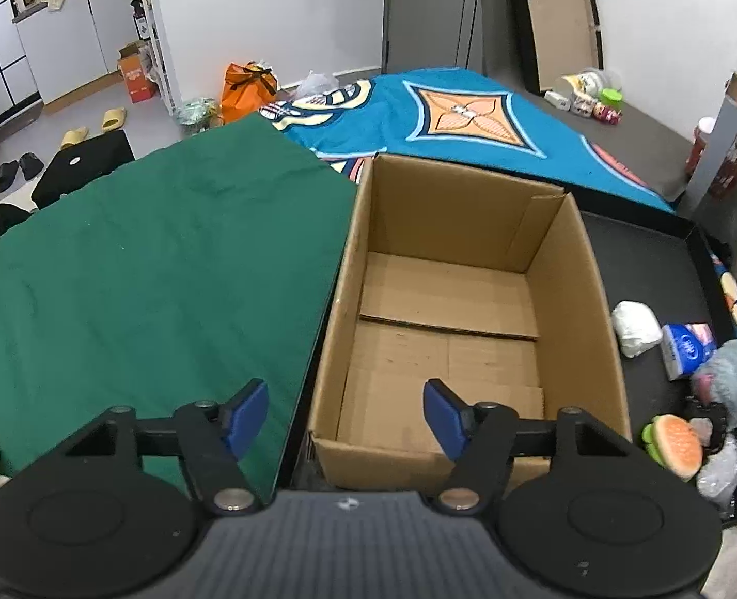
* **the surface at x=638, y=402 to the surface at x=82, y=116 straight line:** 2417 mm
* **the surface at x=442, y=22 observed depth:** 1116 mm
* **the surface at x=341, y=154 behind the surface at x=624, y=426 (depth):** 287 mm
* **relative depth the surface at x=82, y=116 wrt the surface at x=638, y=402:** 1234 mm
* **distance from camera to the surface at x=578, y=86:** 612 mm
* **the surface at x=119, y=33 camera distance:** 1485 mm
* **Euclidean the surface at x=442, y=22–the surface at x=578, y=86:** 777 mm
* **d(the surface at x=341, y=154, the surface at x=624, y=426):** 399 mm
